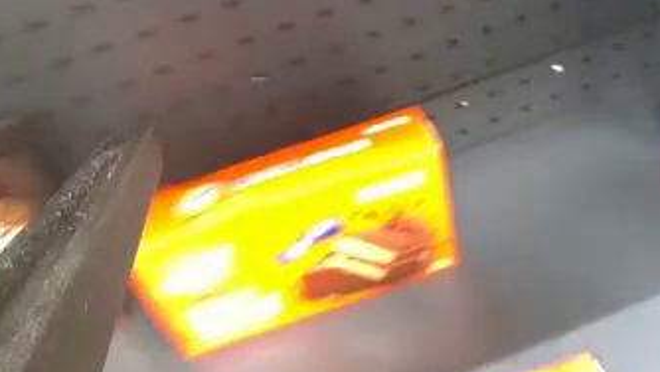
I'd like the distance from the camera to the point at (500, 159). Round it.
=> Its depth is about 45 cm.
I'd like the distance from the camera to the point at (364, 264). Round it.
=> Its depth is about 37 cm.
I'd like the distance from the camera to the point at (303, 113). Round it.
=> Its depth is about 41 cm.
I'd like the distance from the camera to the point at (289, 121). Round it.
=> Its depth is about 41 cm.
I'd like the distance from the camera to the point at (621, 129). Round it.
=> Its depth is about 44 cm.
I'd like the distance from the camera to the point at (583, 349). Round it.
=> Its depth is about 33 cm.
